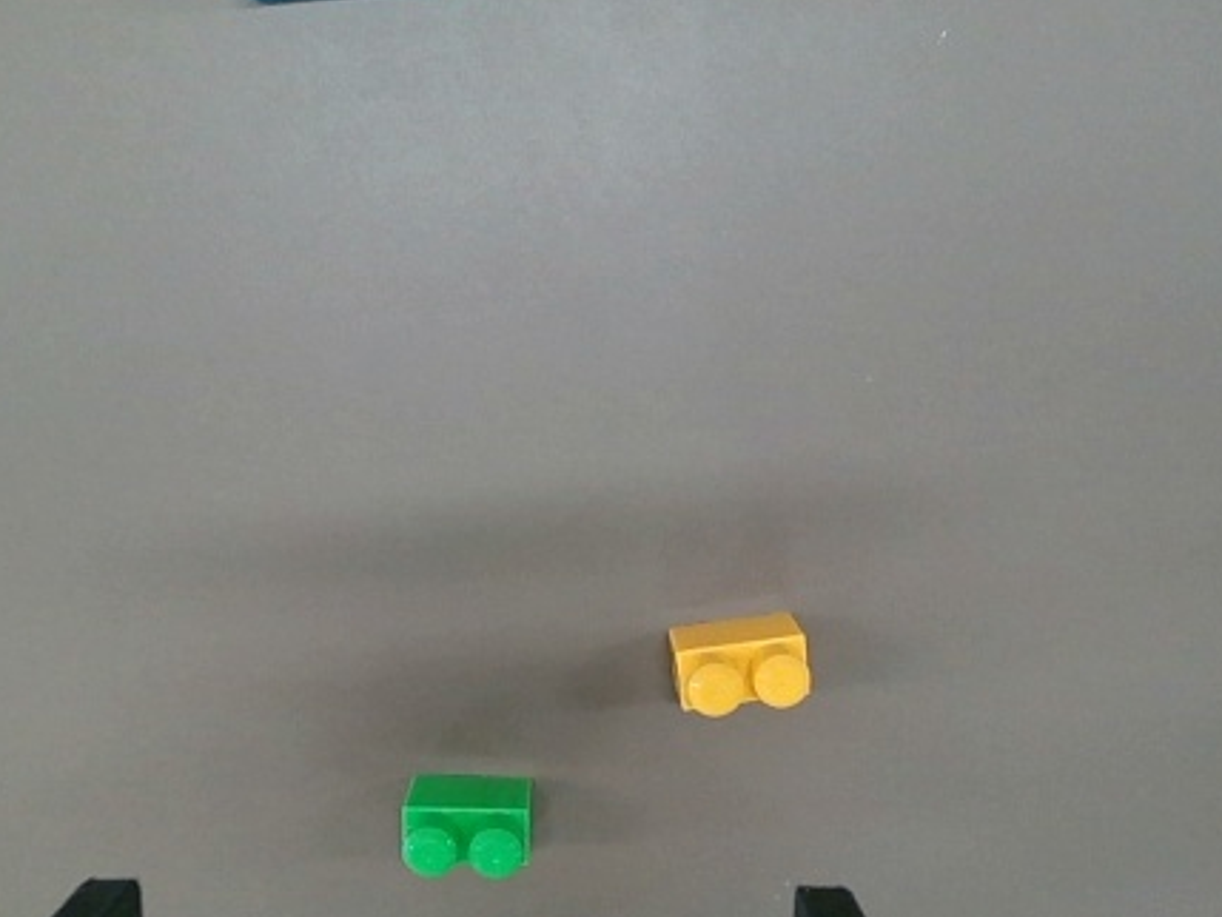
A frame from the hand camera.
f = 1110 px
What width must the gripper clear to close on the green brick seen at (471, 821)? Give it in centimetres. 4.2
What width must the gripper clear to close on the yellow block seen at (733, 664)? Give it in centimetres. 4.3
Give me the longest visible dimension of the yellow block seen at (733, 664). Give it in centimetres. 6.1
Depth of the green brick seen at (471, 821) from the viewer? Give it in centimetres. 54.5
What's the overall length of the green brick seen at (471, 821)? Give it in centimetres. 6.3
What's the depth to the yellow block seen at (733, 664)? Give it in centimetres. 52.4
